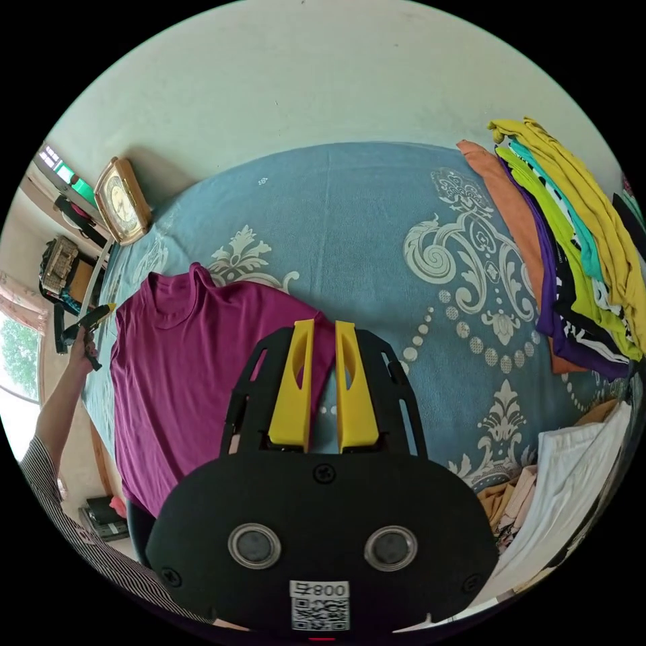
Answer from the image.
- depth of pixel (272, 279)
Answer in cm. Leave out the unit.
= 26.8
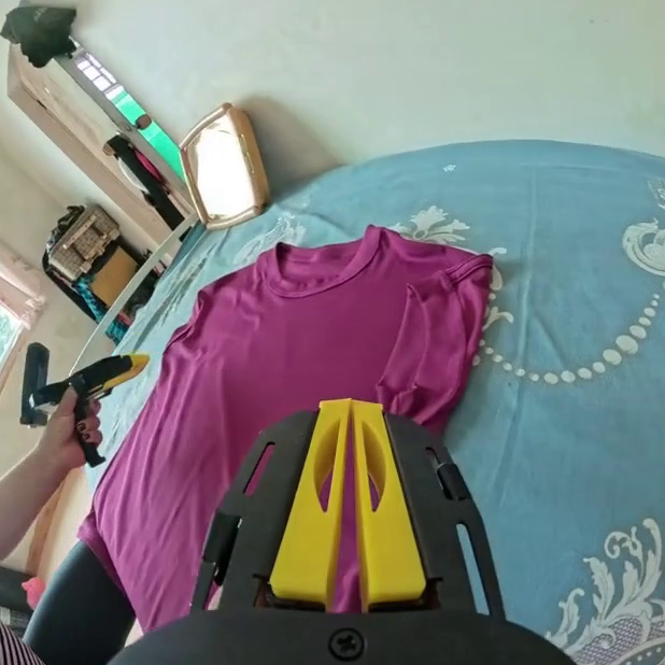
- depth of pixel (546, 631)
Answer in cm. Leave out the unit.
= 9.3
